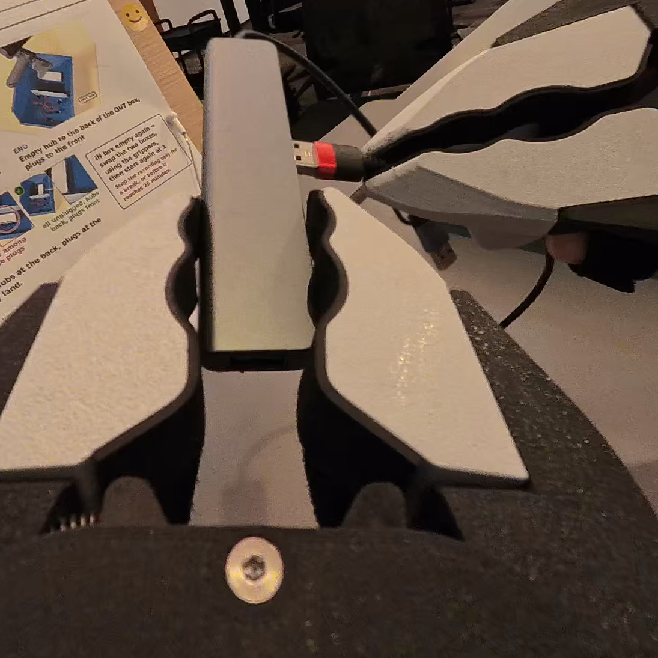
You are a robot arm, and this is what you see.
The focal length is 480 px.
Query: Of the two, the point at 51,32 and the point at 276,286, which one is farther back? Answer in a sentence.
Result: The point at 51,32 is farther.
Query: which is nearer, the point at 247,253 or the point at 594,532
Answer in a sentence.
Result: The point at 594,532 sits closer.
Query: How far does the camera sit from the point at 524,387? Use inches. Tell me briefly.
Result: 3.2 in from the camera.
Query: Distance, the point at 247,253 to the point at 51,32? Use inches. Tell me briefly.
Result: roughly 13.7 in
